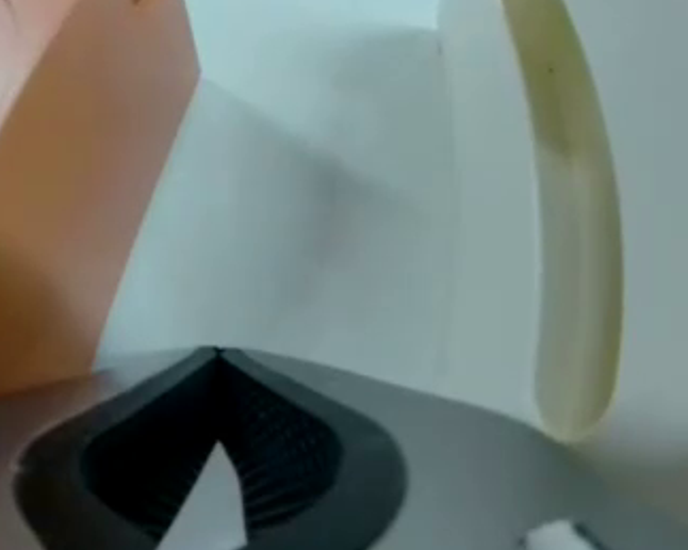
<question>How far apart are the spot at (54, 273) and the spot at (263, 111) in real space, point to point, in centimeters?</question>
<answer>Approximately 8.5 cm.</answer>
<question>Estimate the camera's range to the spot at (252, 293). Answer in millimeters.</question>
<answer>I'd say 96 mm.</answer>
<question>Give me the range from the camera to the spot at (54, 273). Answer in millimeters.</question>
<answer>Close to 49 mm.</answer>
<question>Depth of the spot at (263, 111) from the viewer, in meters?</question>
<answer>The camera is 0.100 m from the spot at (263, 111).</answer>
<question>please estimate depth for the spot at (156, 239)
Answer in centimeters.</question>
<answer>About 8.7 cm from the camera.</answer>
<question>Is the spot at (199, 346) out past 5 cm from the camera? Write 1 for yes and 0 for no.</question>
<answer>1</answer>
